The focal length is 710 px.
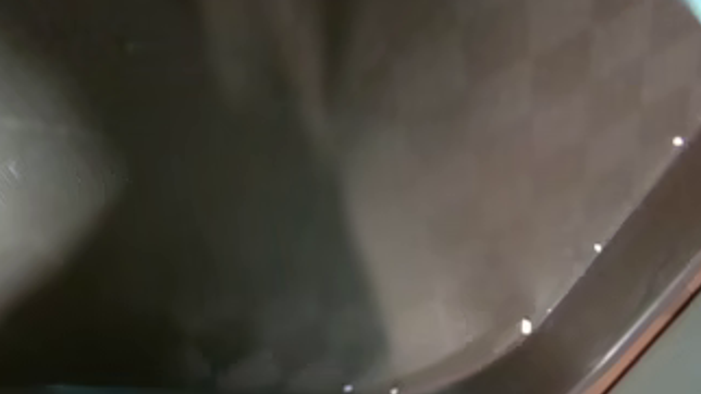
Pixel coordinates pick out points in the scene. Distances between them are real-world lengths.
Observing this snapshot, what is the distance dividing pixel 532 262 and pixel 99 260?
0.10m

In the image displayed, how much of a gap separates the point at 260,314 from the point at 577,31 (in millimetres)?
77

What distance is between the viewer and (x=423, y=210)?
14.0cm

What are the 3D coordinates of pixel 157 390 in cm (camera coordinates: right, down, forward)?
(-3.9, 3.9, 13.6)

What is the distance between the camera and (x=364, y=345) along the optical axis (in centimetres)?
15.7

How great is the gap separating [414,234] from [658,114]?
0.187 ft

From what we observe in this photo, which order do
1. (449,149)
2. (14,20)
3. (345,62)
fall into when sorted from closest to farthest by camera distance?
1. (14,20)
2. (345,62)
3. (449,149)

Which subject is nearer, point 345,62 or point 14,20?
point 14,20

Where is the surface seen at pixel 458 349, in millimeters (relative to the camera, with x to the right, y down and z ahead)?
(26, 38, 174)

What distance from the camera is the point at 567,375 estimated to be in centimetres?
18.1

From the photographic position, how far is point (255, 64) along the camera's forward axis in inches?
4.19

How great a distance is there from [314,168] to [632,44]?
0.07 metres

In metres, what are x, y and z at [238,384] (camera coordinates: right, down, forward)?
(-0.024, 0.040, 0.146)

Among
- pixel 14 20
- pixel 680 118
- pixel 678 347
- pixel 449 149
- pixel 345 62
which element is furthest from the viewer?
pixel 678 347

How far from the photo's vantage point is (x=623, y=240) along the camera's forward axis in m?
0.17

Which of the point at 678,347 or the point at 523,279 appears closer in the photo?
the point at 523,279

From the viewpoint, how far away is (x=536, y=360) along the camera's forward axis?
0.18m

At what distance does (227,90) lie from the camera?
0.349ft

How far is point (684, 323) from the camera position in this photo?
0.714 ft

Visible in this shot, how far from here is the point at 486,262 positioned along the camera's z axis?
6.25 inches

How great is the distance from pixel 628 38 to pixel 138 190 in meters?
0.09

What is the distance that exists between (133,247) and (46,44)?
0.121 feet

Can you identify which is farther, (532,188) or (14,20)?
(532,188)
